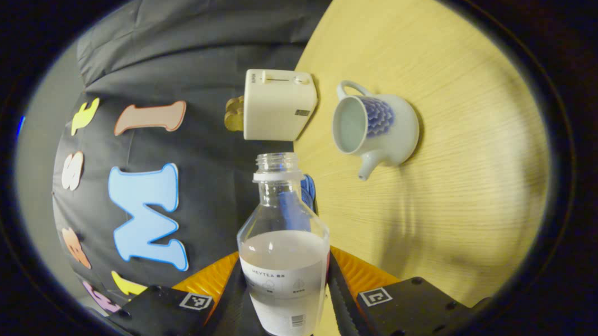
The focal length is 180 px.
- Quick check: how far is the point at (215, 59) from the point at (199, 149)? Give it in cm.
= 47.9
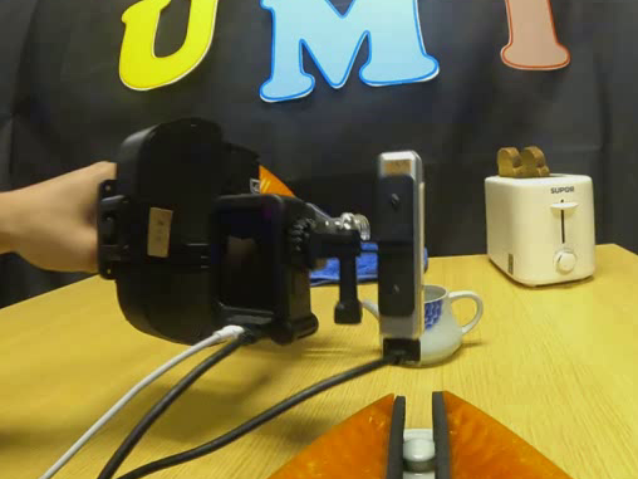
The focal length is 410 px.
- Quick check: how far is the point at (501, 367) from the point at (116, 110)? Give it in cm.
= 97.4
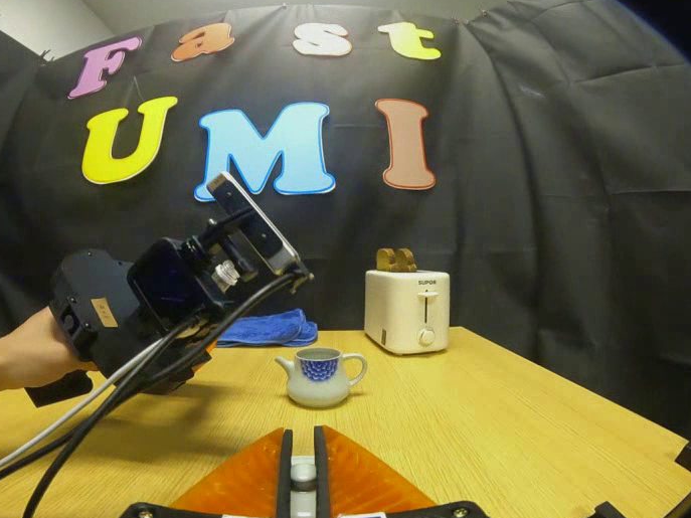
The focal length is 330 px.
- Quick check: how far is the point at (427, 411) from the point at (321, 213)? Give it in cm.
= 58.4
